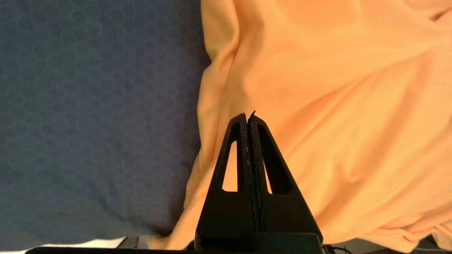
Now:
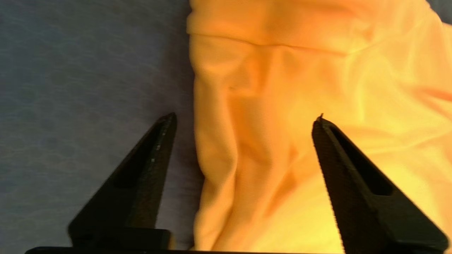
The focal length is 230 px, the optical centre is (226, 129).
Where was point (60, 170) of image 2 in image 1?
[81, 44]
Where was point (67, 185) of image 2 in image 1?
[86, 59]
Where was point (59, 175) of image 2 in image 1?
[80, 48]
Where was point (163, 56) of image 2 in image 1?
out of view
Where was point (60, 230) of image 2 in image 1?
[79, 104]
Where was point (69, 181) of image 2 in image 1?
[88, 55]
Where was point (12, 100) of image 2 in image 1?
out of view
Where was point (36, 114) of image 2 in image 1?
out of view
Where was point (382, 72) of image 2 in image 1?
out of view
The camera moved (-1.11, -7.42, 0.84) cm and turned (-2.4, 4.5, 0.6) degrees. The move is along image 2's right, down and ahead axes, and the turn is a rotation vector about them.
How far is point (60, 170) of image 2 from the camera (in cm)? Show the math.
Match in image 1: (81, 44)
Lens distortion: small
With the camera's turn undone = (81, 44) rotated by (2.4, -4.5, -0.6) degrees = (51, 29)
Shift in y = 29 - 170 = -141 px
Pixels from centre = 29 - 129 = -100 px
Depth = (focal length * move down - pixels from centre * move ahead) / shift = (230 * (-7.42) - (-100) * 0.84) / (-141) = (-1706.6 - (-84)) / (-141) = -1622.6 / (-141) = 11.5 cm
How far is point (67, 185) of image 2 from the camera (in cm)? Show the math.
Match in image 1: (86, 59)
Lens distortion: small
With the camera's turn undone = (86, 59) rotated by (2.4, -4.5, -0.6) degrees = (57, 46)
Shift in y = 46 - 185 = -139 px
Pixels from centre = 46 - 129 = -83 px
Depth = (focal length * move down - pixels from centre * move ahead) / shift = (230 * (-7.42) - (-83) * 0.84) / (-139) = (-1706.6 - (-69.72)) / (-139) = -1636.88 / (-139) = 11.8 cm
